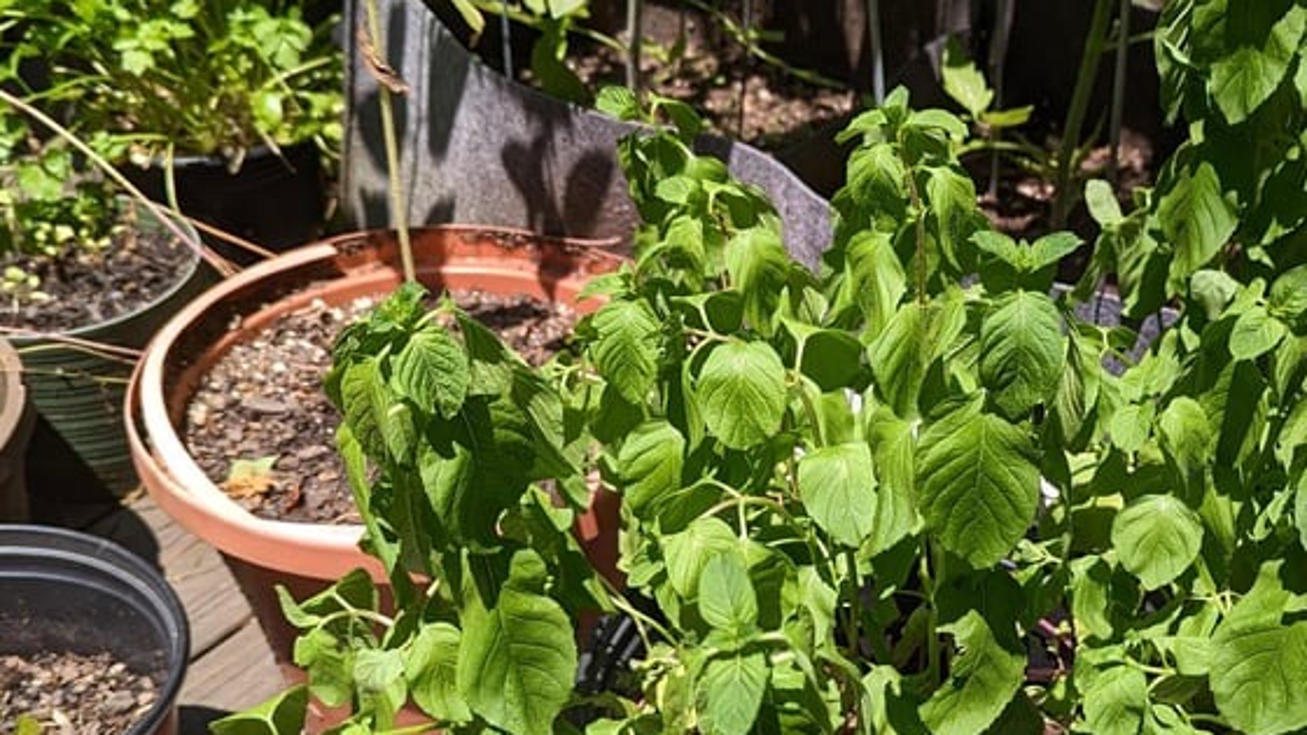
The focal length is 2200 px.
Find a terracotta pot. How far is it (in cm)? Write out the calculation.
Location: (269, 302)
Endpoints: (204, 537), (446, 227)
Apparent span = sqrt((446 - 204)^2 + (537 - 227)^2) = 393 px
True span ≈ 22.5 cm
Depth = focal length * true span / apparent span = 2200 * 22.5 / 393 = 126.0 cm
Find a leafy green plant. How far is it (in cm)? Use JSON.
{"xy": [958, 561], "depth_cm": 81.9}
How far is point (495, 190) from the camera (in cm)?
131.1
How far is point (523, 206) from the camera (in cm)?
130.9
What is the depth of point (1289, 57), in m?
0.815
